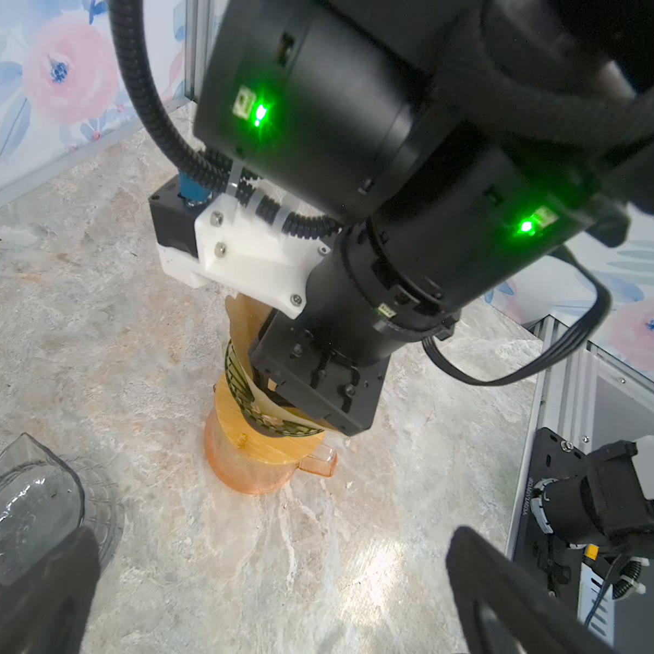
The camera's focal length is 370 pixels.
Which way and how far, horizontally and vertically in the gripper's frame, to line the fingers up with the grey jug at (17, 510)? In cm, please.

To line the gripper up with the grey jug at (17, 510) in its own frame, it should move 22.3 cm left and 18.2 cm down.

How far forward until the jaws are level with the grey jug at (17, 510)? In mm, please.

Projected onto the approach axis, the distance from the fingertips to the grey jug at (17, 510) comes to 162 mm.

